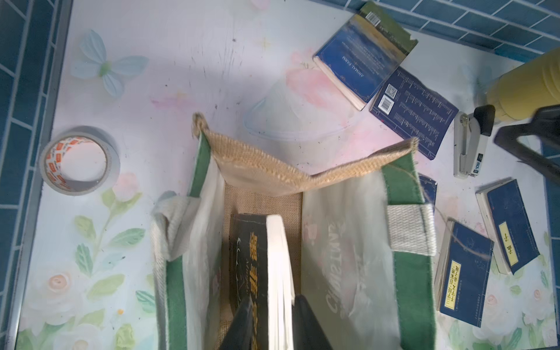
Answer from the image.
**Question:** The point at (x=169, y=125) is how far from the camera?
[A] 547 mm [B] 342 mm
**Answer:** B

**Question:** Based on this photo, what's the distance between the point at (x=482, y=61) and the point at (x=169, y=125)?
[A] 550 mm [B] 1096 mm [C] 1548 mm [D] 777 mm
**Answer:** D

**Question:** which is nearer, the point at (x=48, y=119) or the point at (x=430, y=171)
[A] the point at (x=48, y=119) [B] the point at (x=430, y=171)
**Answer:** A

**Question:** Let me know the depth of the point at (x=216, y=109).
[A] 359 mm [B] 165 mm
**Answer:** A

**Question:** Work out which of the point at (x=298, y=54) and the point at (x=482, y=61) is closer to the camera.
[A] the point at (x=298, y=54) [B] the point at (x=482, y=61)
**Answer:** A

**Question:** I'd like to know the distance between the point at (x=430, y=171) and the point at (x=298, y=54).
[A] 382 mm [B] 206 mm
**Answer:** A

**Question:** depth of the point at (x=353, y=108)
[A] 263 mm [B] 420 mm [C] 668 mm [D] 1065 mm
**Answer:** B

**Question:** What's the 3D distance the point at (x=216, y=109) to the point at (x=48, y=119)?
[A] 405 mm [B] 257 mm
**Answer:** B

